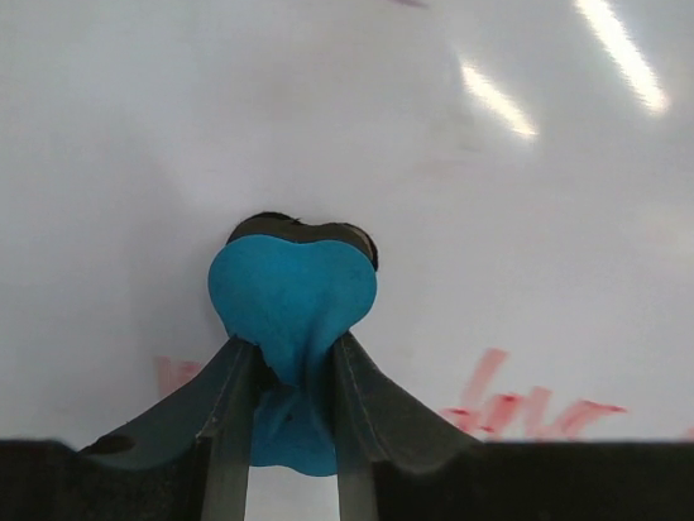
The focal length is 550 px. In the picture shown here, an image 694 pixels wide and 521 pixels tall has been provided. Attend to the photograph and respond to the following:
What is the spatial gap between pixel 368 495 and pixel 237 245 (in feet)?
0.231

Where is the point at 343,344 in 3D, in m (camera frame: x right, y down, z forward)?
(-0.001, 0.020, 0.127)

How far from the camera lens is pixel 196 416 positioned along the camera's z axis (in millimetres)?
85

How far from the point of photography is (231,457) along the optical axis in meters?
0.088

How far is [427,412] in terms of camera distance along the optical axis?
9.0cm

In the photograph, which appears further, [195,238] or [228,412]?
[195,238]

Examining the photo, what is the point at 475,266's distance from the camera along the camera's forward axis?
0.140 m

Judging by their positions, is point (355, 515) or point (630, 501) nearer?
point (630, 501)

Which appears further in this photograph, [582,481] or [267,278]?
[267,278]

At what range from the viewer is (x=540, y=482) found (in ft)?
0.108

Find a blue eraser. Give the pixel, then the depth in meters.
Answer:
(292, 291), 0.121 meters

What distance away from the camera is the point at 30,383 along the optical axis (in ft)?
0.500

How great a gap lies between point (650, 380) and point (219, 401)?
4.69 inches

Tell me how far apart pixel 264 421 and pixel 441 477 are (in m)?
0.095

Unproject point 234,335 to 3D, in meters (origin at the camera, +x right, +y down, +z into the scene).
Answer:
(-0.027, 0.018, 0.130)

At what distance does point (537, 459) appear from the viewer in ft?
0.111

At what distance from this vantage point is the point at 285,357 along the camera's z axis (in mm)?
125

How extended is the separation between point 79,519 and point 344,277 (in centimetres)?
8.8
